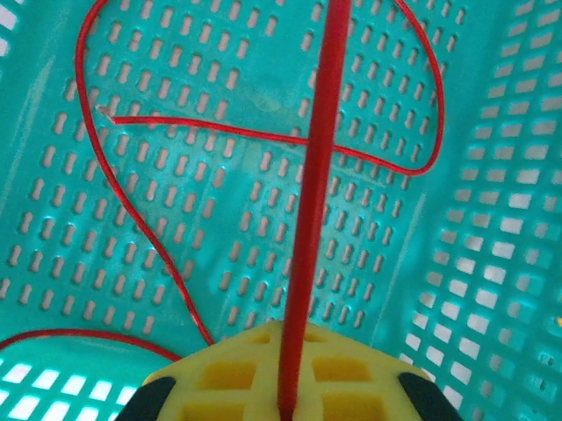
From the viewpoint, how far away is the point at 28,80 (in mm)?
139

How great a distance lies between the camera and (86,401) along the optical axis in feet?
0.444

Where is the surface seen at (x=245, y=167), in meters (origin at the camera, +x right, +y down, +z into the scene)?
(-0.017, -0.020, 0.163)

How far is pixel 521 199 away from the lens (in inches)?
5.43

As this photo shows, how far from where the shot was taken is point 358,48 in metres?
0.168

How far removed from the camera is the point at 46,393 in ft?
0.436

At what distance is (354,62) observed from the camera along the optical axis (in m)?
0.170

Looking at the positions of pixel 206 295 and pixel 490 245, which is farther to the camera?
pixel 206 295

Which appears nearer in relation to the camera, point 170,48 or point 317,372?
point 317,372

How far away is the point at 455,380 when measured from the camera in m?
0.140

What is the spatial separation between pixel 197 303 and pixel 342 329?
0.074 m

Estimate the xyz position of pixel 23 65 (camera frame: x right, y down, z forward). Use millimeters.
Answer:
(-103, -58, 137)

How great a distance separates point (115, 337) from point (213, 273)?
0.052 metres

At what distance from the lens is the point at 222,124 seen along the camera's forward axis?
159 mm

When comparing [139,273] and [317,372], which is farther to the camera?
[139,273]

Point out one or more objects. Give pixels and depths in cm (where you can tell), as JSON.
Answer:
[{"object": "teal basket", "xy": [105, 219], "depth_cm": 15.3}, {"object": "close-up red cable", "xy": [309, 219]}]

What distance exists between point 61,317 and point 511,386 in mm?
183

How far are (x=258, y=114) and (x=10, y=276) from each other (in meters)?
0.130
